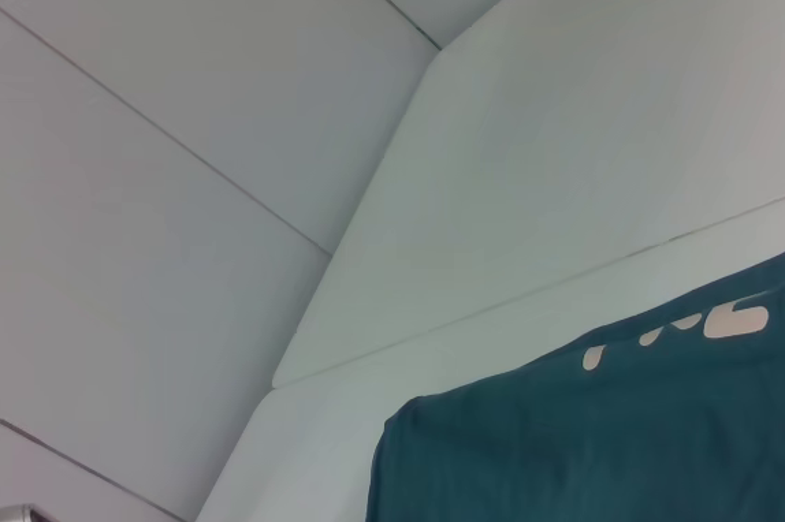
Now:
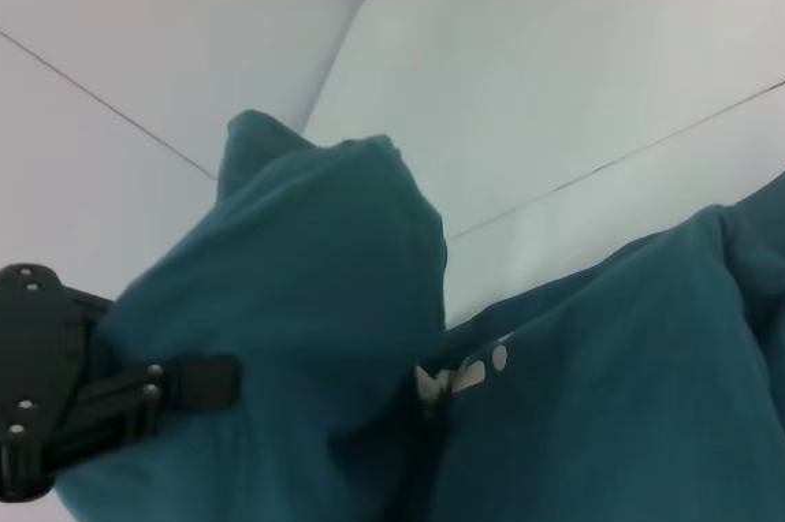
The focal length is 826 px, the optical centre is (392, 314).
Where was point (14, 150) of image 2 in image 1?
[99, 190]
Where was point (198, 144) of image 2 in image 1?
[271, 188]
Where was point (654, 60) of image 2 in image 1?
[732, 134]
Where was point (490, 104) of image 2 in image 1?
[562, 165]
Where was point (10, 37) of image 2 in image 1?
[101, 83]
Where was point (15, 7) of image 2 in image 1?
[108, 55]
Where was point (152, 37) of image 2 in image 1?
[233, 86]
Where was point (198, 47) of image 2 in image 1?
[276, 96]
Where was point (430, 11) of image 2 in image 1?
[502, 69]
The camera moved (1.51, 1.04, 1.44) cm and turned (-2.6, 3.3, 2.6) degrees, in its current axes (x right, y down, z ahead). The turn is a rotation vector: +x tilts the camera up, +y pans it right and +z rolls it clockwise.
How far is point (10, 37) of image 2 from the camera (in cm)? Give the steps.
Match in image 1: (101, 83)
Lens distortion: small
With the camera's turn undone = (101, 83) rotated by (2.6, -3.3, -2.6) degrees = (30, 51)
Disparity in x = 30 - 10 = 20 px
Pixels from centre = 30 - 392 = -362 px
Depth = (focal length × move right - pixels from centre × move ahead) / disparity = (826 × 1.51 - (-362) × 1.44) / 20 = (1247.26 - (-521.28)) / 20 = 1768.54 / 20 = 88.4 cm
